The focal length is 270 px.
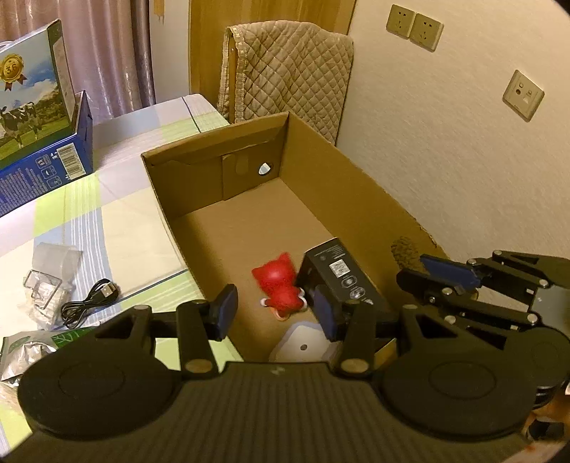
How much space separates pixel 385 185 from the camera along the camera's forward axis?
813 mm

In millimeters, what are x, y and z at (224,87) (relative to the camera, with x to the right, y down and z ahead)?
(-137, -354, 606)

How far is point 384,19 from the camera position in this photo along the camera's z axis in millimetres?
537

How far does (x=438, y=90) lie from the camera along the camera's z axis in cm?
52.4

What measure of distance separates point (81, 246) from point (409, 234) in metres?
0.438

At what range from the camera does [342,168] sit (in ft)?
1.020

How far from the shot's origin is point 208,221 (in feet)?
1.227

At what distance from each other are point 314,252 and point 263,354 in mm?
131

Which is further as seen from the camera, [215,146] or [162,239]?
[162,239]

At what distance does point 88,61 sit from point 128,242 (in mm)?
1204

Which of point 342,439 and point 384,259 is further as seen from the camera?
point 384,259

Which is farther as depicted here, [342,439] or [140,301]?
[140,301]

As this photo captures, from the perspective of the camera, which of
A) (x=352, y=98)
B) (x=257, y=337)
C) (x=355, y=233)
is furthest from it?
(x=352, y=98)

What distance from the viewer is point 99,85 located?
0.985 meters

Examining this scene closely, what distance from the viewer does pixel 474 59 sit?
0.394m

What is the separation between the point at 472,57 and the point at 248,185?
23.39 inches

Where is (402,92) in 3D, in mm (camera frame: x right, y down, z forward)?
(348, -374, 619)

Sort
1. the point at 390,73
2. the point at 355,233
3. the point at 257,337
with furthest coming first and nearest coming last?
the point at 390,73
the point at 355,233
the point at 257,337

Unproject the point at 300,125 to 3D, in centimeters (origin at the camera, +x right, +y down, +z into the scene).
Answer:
(3.0, -13.7, 34.2)

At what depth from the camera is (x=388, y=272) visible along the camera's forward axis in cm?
31.2

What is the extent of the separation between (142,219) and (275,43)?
0.523 meters

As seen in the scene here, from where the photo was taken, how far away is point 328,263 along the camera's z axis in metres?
0.266

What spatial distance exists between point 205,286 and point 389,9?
81.0cm
